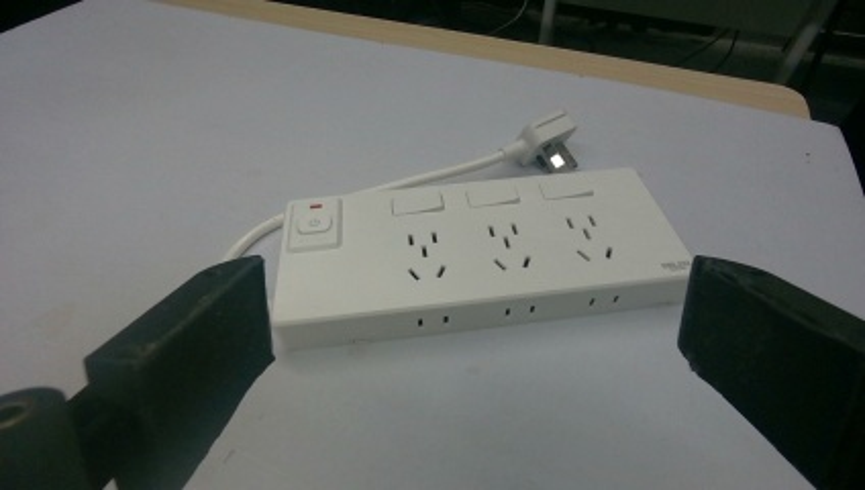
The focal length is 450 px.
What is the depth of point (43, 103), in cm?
39.3
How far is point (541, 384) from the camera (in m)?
0.210
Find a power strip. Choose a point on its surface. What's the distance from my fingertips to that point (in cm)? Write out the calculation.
Where the fingertips would meet: at (466, 270), depth ≈ 11.2 cm
Power strip: at (480, 256), depth ≈ 23.1 cm
Forward = object depth − fingertip depth = 23.1 − 11.2 = 11.9 cm
Right of the fingertips ≈ 1.6 cm
Down from the fingertips ≈ 0.0 cm
Total distance = √(forward² + right² + down²) = √(11.9² + 1.6² + 0.0²) = 12.0 cm
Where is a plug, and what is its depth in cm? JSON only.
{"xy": [547, 141], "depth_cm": 29.0}
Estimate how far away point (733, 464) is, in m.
0.184
